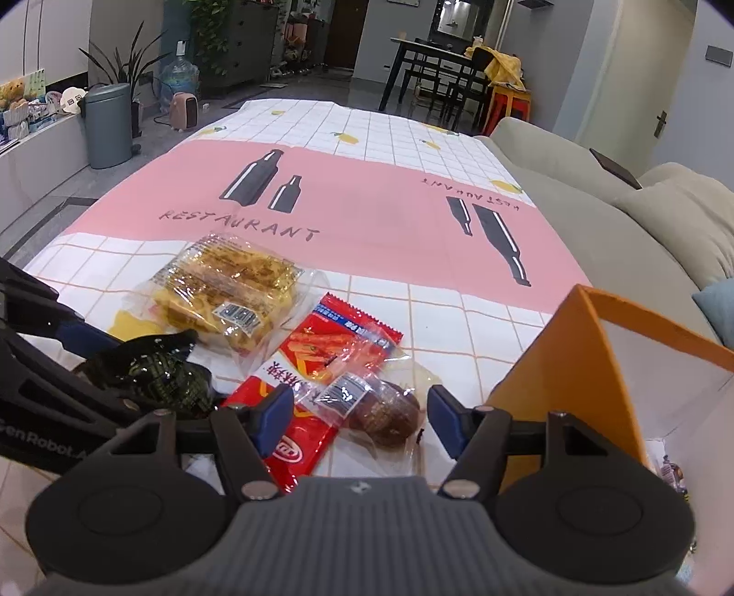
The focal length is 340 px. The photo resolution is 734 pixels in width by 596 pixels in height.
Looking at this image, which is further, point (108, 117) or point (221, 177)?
point (108, 117)

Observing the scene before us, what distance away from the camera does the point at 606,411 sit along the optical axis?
3.37 inches

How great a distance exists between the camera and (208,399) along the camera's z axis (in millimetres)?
147

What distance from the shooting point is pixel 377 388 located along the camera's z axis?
16.7cm

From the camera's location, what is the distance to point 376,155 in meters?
0.522

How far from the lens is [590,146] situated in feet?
6.217

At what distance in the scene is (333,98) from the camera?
9.355 ft

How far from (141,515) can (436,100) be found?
4.232 meters

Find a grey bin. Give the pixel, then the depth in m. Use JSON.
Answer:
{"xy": [107, 123], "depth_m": 1.070}

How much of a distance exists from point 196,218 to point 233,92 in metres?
3.166

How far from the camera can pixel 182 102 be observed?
58.77 inches

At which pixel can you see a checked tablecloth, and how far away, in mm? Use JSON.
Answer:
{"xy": [413, 151], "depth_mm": 579}

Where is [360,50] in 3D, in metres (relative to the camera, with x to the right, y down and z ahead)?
(-0.005, -3.534, 3.712)

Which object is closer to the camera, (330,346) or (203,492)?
(203,492)

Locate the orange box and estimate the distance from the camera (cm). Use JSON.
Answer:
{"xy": [578, 366], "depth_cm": 10.8}

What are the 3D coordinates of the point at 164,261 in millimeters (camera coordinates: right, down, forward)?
(-161, -40, 248)

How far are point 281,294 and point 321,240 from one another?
4.40 inches

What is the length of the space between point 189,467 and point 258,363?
75mm

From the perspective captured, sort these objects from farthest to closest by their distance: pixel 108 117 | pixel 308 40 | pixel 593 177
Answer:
pixel 308 40, pixel 108 117, pixel 593 177

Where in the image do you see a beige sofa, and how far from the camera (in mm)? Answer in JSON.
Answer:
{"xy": [610, 220], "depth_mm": 599}

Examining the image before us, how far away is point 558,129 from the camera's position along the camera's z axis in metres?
1.870
